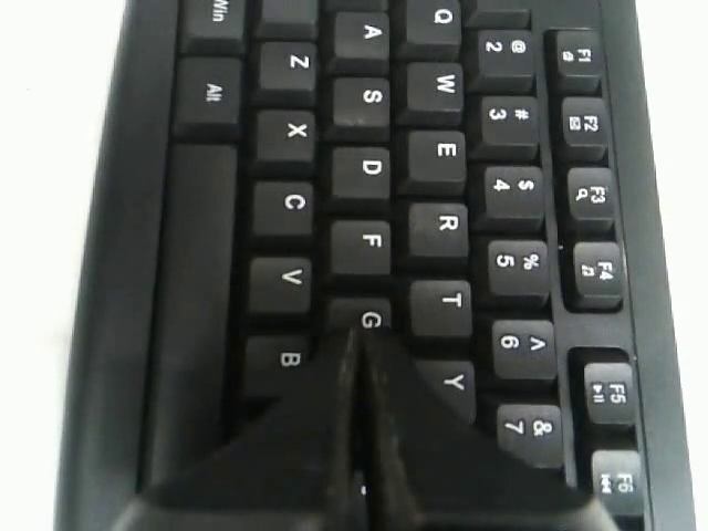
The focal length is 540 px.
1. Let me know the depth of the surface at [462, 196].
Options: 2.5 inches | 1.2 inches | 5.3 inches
5.3 inches
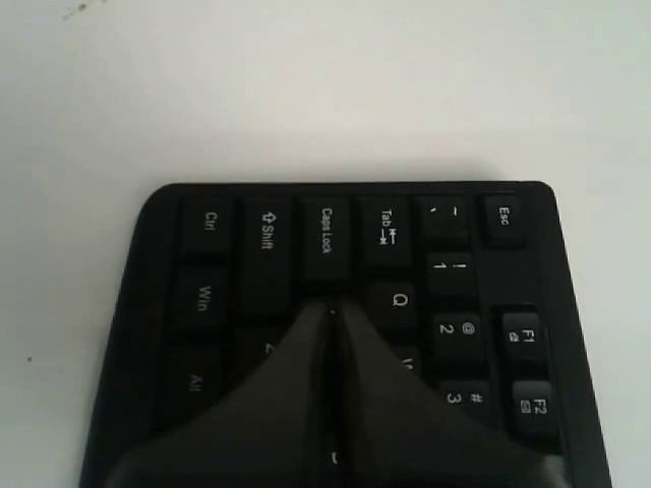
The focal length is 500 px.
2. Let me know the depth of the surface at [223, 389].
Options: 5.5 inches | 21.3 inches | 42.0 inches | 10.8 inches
5.5 inches
